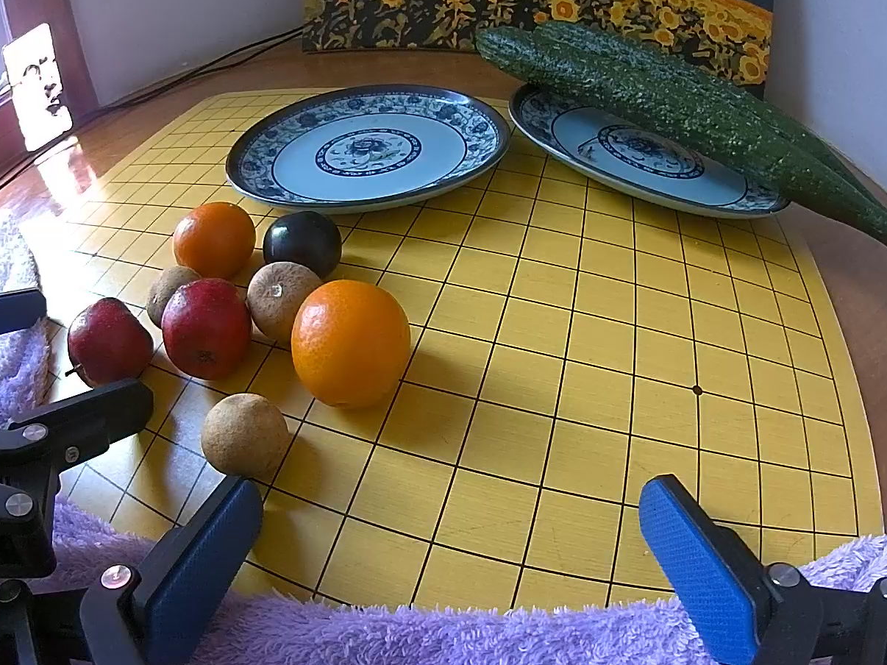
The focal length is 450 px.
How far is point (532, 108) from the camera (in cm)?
24.4
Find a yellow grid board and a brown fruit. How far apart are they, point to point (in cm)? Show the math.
Yellow grid board: at (599, 342), depth: about 14.8 cm
Brown fruit: at (281, 285), depth: about 13.0 cm
Offset in the image plane: about 10.3 cm
Depth offset = 14.8 - 13.0 = 1.8 cm
Total distance = sqrt(offset in the image plane^2 + depth offset^2) = sqrt(10.3^2 + 1.8^2) = 10.5 cm
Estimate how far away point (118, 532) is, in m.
0.101
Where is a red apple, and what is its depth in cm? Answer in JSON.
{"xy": [203, 322], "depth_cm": 11.8}
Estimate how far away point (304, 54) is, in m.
0.403
